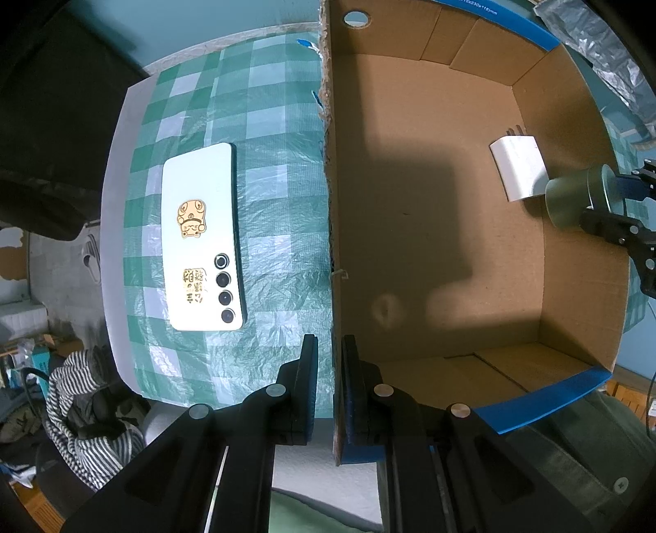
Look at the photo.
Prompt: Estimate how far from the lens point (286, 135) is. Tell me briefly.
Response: Roughly 7.3in from the viewpoint.

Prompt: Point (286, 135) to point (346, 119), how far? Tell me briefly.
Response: Straight line: 2.1in.

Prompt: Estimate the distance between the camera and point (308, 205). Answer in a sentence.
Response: It's about 7.5in away.

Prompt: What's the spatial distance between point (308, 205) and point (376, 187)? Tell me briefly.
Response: Around 2.2in, point to point.

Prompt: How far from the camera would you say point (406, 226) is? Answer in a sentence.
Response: The camera is 7.4in from point (406, 226).

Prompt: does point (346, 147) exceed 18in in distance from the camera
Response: no

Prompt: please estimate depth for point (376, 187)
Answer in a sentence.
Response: That's 7.4in.

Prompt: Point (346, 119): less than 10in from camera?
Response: yes

